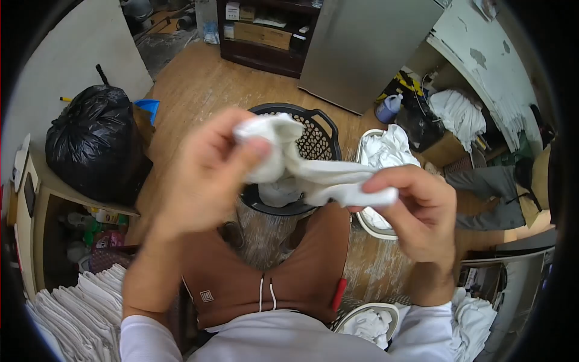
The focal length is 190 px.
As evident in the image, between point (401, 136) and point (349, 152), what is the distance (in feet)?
1.560

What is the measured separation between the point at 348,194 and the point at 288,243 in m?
0.766

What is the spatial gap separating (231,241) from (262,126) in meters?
0.724

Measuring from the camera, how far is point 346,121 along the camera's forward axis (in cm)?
120.0

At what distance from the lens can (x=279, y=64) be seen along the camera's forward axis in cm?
115.0

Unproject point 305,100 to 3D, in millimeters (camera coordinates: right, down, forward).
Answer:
(178, -584, 1202)

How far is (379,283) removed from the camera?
91.9cm

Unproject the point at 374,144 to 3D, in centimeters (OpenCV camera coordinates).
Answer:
(37.5, -15.2, 65.8)

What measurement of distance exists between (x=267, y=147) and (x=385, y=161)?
0.606m

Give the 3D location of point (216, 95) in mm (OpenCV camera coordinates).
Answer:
(-442, -599, 1116)

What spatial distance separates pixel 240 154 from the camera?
14.3cm

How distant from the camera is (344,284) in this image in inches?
17.77

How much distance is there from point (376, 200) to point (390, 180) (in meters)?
0.019

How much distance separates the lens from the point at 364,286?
0.901 meters

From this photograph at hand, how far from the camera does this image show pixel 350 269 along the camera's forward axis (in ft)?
3.061

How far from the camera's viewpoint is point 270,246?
918 mm

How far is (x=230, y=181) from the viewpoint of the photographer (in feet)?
0.454
